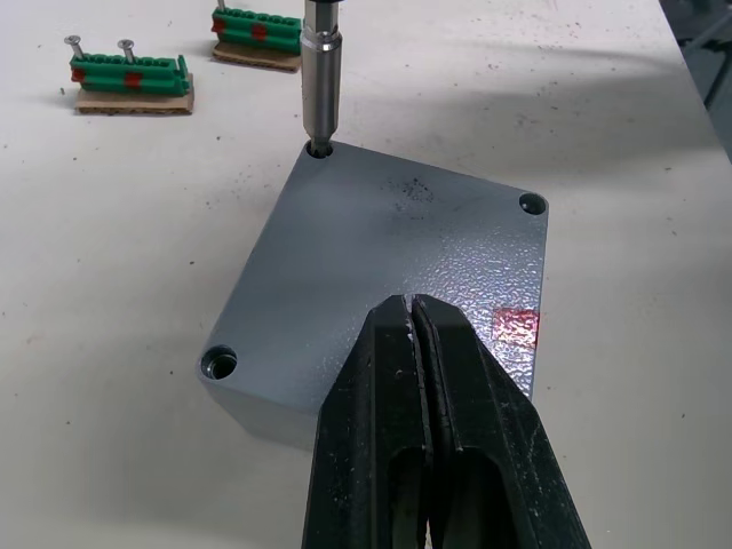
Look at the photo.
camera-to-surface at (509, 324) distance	0.106 metres
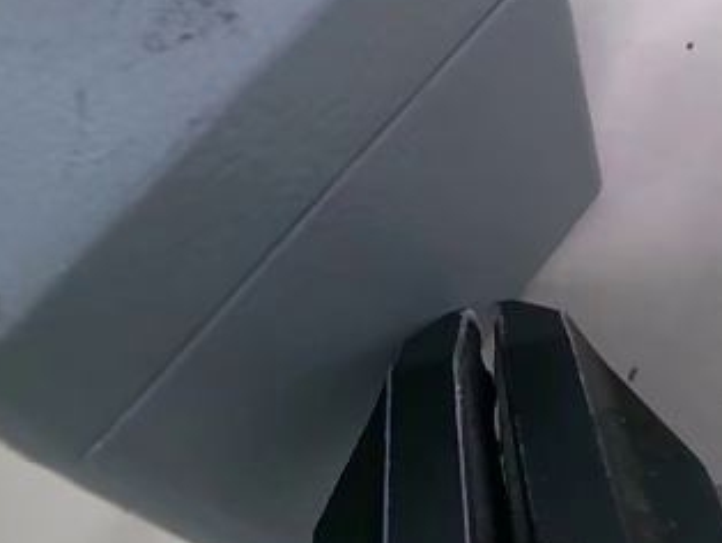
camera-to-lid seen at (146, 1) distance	0.073 metres
